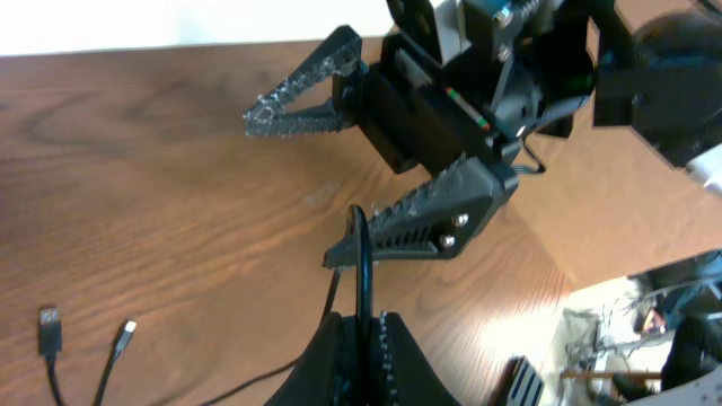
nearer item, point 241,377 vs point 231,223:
point 241,377
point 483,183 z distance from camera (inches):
6
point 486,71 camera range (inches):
7
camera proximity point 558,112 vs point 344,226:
point 558,112
